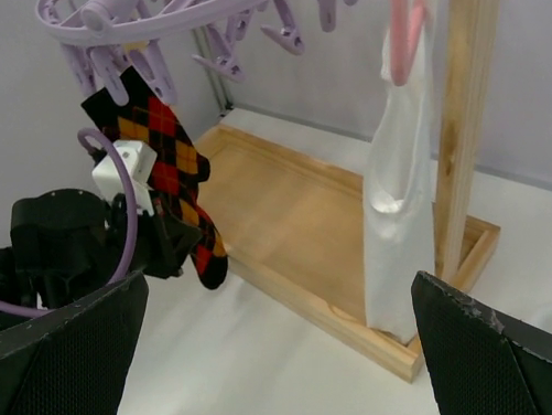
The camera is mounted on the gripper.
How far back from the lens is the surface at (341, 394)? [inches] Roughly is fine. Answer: Approx. 20 inches
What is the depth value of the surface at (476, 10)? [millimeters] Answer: Approx. 278 millimeters
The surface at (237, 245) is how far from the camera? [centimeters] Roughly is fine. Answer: Approx. 70 centimeters
